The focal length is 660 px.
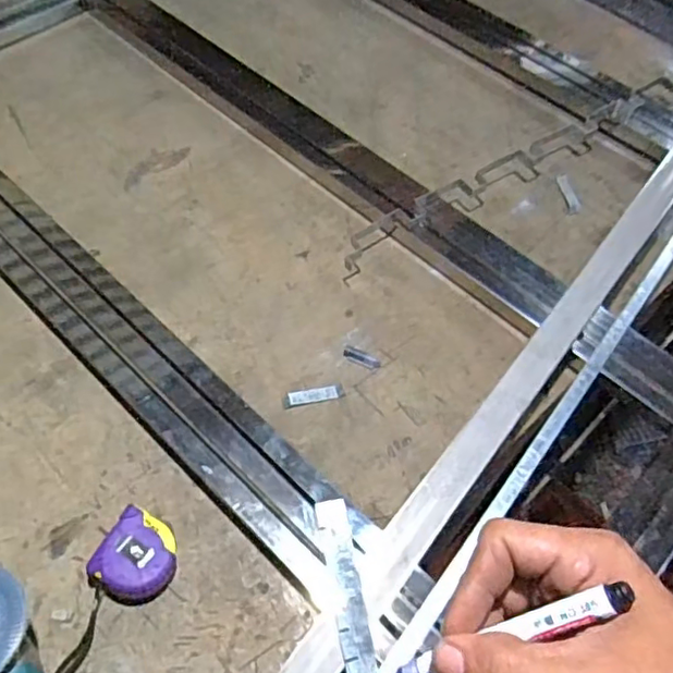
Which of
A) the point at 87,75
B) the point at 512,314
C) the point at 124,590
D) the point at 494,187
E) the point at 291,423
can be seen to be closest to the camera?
the point at 124,590

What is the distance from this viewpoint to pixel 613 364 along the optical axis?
2.387 ft

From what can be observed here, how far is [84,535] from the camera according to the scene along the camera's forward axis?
2.104 feet

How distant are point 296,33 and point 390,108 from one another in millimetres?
235

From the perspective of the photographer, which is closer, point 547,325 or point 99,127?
point 547,325

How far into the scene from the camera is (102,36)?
1.048 metres

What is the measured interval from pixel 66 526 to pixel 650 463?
596 millimetres

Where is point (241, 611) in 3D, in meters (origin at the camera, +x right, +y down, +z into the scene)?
(-0.088, 0.255, 0.611)

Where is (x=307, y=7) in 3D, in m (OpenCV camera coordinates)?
(-0.049, -0.564, 1.128)

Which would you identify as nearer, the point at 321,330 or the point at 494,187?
the point at 321,330

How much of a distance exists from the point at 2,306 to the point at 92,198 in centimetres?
18.6

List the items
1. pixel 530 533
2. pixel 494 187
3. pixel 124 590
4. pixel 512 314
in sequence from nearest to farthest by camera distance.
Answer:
1. pixel 530 533
2. pixel 124 590
3. pixel 512 314
4. pixel 494 187

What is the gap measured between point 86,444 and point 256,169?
0.439 metres

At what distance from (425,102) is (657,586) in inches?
33.87

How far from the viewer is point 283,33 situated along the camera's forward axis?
42.48 inches

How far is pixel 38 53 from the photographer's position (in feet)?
3.354

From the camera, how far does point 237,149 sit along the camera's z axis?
93.5cm

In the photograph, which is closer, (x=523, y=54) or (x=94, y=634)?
(x=94, y=634)

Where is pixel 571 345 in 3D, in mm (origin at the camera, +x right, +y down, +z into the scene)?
(257, 10, 722)

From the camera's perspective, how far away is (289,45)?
1.064 metres

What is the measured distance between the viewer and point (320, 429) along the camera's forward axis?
2.338 feet

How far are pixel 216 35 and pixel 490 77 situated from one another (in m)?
0.445

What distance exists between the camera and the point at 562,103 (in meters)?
0.989
